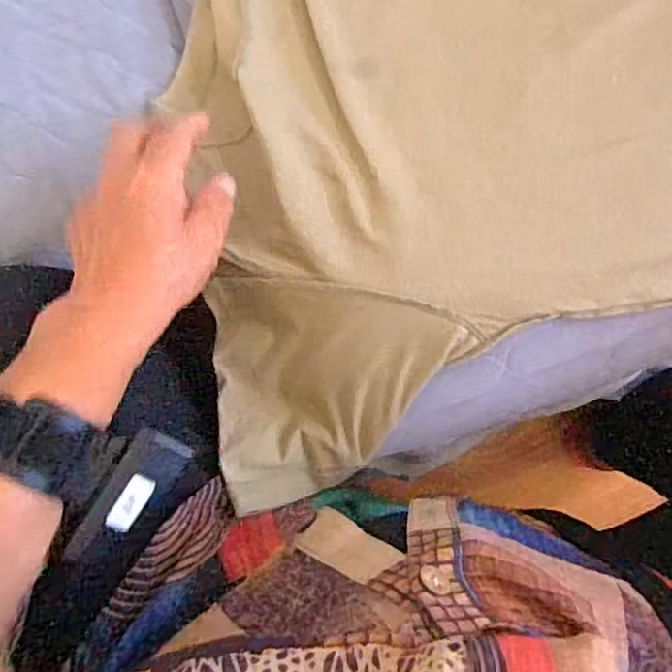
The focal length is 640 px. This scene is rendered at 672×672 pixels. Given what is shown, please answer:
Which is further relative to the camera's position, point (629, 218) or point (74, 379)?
point (629, 218)

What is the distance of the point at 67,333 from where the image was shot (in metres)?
0.314

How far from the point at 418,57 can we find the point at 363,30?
4.1 centimetres

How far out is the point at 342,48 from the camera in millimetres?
404

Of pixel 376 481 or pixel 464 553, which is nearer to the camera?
pixel 464 553

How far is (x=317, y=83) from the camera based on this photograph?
0.405m

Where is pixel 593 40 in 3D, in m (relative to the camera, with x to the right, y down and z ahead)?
(0.178, -0.204, 0.406)

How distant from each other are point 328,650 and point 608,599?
145mm

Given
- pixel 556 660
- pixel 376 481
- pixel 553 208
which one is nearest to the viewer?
pixel 556 660

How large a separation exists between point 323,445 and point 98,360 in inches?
6.10

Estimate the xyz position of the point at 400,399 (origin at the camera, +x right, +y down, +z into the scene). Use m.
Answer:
(0.042, 0.036, 0.387)

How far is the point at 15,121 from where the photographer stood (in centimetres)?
42.2

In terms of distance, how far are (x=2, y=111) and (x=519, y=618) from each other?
0.424 m

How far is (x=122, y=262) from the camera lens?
0.326 metres

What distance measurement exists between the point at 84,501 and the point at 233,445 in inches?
3.89

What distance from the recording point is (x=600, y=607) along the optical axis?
287 mm

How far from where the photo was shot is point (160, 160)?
33.7cm

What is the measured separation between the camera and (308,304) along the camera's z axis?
40.5 cm

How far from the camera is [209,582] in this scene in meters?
0.373

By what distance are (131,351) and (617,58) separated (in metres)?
0.360

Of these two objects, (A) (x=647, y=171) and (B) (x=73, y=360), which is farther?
(A) (x=647, y=171)

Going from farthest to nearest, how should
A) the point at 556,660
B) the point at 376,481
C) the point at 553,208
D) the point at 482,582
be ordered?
the point at 376,481
the point at 553,208
the point at 482,582
the point at 556,660

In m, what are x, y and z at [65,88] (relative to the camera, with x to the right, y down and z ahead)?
(-0.177, -0.167, 0.426)
